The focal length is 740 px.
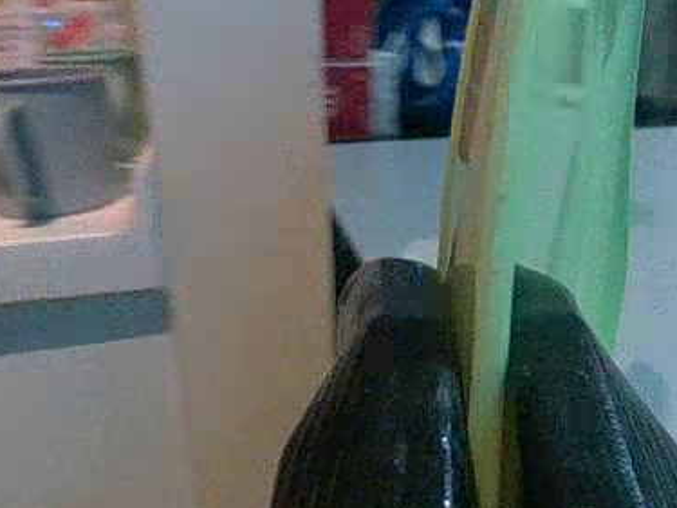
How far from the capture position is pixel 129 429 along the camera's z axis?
0.439 m

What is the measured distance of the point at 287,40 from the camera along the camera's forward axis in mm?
364

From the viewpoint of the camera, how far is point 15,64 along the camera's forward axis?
2.197ft

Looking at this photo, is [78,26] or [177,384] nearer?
[177,384]

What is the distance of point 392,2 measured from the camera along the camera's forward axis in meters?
1.041

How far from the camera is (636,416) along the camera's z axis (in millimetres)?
62

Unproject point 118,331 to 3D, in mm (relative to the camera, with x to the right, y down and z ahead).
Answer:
(-119, 42, 412)

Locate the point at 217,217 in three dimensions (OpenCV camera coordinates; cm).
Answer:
(-6.3, -1.9, 39.1)

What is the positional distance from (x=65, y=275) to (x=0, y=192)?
6.5cm

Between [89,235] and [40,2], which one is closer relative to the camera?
[89,235]

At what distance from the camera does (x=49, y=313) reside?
0.402 meters

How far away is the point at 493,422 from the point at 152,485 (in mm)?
431

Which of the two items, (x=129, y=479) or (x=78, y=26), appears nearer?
(x=129, y=479)

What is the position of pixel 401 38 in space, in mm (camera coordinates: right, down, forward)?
(89, -301, 1011)

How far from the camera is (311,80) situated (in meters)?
0.373

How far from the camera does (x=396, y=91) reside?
99.7cm

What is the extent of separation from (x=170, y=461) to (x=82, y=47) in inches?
15.72

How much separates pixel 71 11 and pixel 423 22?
1.673 feet

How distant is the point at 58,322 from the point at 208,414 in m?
0.099

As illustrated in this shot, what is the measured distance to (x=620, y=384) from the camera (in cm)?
6.4

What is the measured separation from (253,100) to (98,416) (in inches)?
8.01
